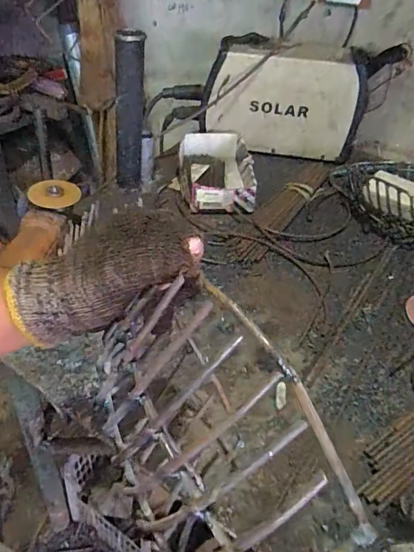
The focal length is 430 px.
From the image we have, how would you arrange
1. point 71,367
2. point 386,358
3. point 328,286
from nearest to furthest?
point 71,367
point 386,358
point 328,286

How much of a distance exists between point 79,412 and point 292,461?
0.812 feet

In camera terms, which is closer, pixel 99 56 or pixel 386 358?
pixel 386 358

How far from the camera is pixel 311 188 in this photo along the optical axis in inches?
35.23

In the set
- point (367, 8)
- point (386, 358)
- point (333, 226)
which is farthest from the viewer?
point (367, 8)

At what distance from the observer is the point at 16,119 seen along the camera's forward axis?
131.5 centimetres

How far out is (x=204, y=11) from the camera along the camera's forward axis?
113.5 centimetres

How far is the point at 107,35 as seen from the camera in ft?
3.711

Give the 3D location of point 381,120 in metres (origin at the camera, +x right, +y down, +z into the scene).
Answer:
(0.426, -0.380, 1.056)

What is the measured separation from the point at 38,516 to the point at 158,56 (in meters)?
1.364

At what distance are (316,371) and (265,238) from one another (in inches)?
10.48

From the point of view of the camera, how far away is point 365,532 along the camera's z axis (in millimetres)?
190

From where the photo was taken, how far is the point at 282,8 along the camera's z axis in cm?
99.4

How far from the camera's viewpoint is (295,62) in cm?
86.3

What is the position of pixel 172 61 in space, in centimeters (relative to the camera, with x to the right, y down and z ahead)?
(-10.8, -66.5, 129.5)

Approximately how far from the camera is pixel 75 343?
57.6 cm

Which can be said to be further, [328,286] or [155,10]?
[155,10]

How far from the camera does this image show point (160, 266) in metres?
0.244

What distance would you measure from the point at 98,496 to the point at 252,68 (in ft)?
3.586

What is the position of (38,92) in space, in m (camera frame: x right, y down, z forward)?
(-0.557, -0.605, 1.363)

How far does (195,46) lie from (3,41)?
62.9 centimetres

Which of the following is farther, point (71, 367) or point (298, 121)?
point (298, 121)

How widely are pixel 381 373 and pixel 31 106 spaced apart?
49.64 inches
